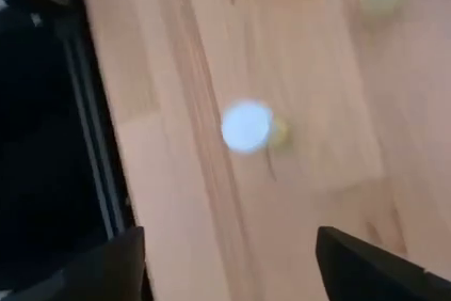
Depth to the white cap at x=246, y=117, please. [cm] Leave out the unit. 17.2
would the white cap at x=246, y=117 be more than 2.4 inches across no
